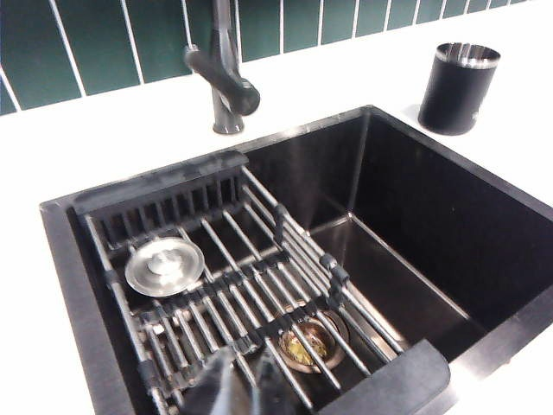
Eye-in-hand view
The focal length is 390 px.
Prompt: Suppose a haze effect is added that grows stronger toward the top of the picture; which of the round metal plug at pixel <164, 266> or the mug at pixel <458, 78> looks hazier?
Response: The mug.

Prompt: In a coordinate system for this image where y increases upward, would the mug at pixel <458, 78> get a higher y value than the round metal plug at pixel <164, 266>?
Response: Yes.

Prompt: Would sliding the round metal plug at pixel <164, 266> leftward in the image start closing the horizontal gap to the mug at pixel <458, 78>?
Response: No.

Prompt: Seen from the camera, does reaching the mug at pixel <458, 78> from its right put the hand between the round metal plug at pixel <164, 266> and the mug at pixel <458, 78>?
Response: No.

